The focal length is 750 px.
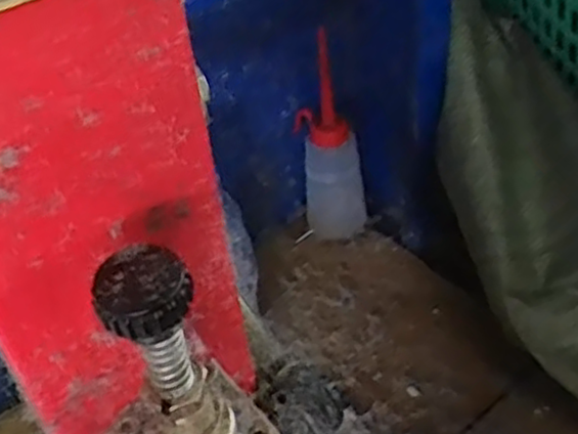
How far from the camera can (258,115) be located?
60.7 centimetres

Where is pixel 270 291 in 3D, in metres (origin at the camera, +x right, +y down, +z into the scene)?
(-0.015, 0.062, 0.624)

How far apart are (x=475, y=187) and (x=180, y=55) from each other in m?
0.403

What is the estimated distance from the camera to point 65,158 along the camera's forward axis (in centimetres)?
13.9

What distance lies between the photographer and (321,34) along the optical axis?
1.882 feet

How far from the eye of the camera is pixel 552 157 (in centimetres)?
52.0

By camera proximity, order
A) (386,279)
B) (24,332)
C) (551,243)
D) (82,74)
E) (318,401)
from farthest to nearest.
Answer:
(386,279) > (551,243) > (318,401) > (24,332) > (82,74)

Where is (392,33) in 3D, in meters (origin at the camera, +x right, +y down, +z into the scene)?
(0.073, -0.131, 0.536)

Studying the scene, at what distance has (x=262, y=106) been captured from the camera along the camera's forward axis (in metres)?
0.603

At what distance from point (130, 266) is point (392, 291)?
0.493m

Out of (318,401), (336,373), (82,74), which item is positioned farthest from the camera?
(336,373)

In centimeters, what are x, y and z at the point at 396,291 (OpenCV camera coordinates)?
(8.8, 6.1, 62.0)

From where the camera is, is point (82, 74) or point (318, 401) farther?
point (318, 401)

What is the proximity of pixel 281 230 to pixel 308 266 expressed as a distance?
40mm

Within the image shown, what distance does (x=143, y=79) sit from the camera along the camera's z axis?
141 mm

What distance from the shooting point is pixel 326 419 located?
0.219 m

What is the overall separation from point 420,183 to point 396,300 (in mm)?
97

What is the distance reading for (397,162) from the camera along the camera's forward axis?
0.618 meters

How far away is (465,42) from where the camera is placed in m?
0.537

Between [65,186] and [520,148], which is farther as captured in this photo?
[520,148]

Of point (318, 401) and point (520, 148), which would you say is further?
point (520, 148)

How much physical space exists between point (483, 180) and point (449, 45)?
0.330 ft

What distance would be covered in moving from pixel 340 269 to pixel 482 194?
163mm
